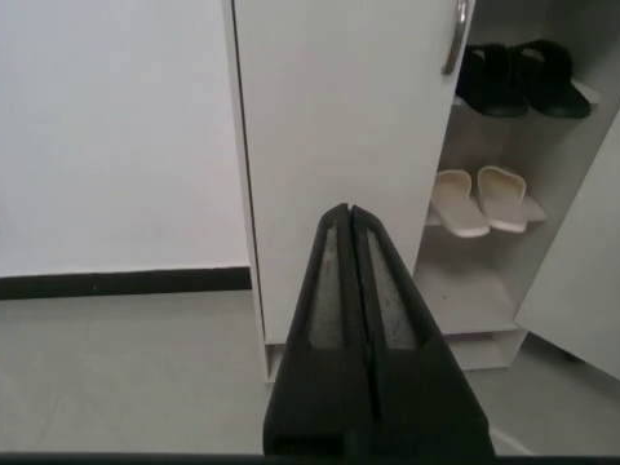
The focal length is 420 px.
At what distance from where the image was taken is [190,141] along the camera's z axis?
2.700 feet

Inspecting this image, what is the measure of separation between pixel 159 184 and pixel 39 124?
0.231m

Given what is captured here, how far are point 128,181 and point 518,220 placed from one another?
2.431ft

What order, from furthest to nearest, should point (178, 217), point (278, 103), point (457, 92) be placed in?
1. point (178, 217)
2. point (457, 92)
3. point (278, 103)

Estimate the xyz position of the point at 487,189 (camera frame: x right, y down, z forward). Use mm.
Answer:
(322, -78, 764)

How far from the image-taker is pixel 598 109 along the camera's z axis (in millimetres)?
606

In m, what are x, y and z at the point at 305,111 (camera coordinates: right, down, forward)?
(-0.006, -0.142, 0.500)

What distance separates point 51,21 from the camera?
2.247ft

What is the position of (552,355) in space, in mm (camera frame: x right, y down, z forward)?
(555, 283, 955)

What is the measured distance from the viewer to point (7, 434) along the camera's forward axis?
81.0 cm

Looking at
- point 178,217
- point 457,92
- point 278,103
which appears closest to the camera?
point 278,103

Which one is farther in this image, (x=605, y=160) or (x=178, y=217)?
(x=178, y=217)

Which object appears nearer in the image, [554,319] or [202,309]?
[554,319]

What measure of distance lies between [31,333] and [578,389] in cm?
122.2

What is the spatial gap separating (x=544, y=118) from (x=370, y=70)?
43.0cm

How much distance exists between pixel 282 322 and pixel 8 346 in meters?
0.670

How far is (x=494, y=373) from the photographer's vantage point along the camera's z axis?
3.017 feet

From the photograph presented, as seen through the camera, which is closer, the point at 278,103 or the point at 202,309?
the point at 278,103

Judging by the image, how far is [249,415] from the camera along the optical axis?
2.748 feet

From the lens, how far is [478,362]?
91.7 centimetres

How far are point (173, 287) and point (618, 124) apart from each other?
0.928 meters

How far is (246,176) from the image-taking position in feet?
1.749

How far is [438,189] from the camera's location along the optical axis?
75.6 cm
